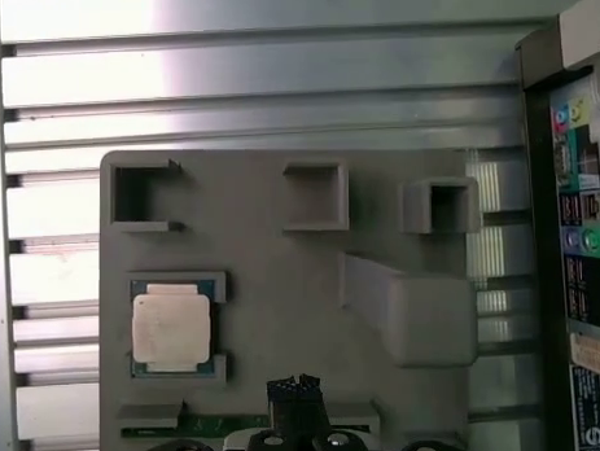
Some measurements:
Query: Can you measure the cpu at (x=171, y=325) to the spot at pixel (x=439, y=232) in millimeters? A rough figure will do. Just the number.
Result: 166
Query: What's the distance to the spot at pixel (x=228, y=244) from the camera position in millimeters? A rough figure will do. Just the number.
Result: 303
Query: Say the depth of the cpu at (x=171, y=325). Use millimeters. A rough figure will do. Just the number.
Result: 285
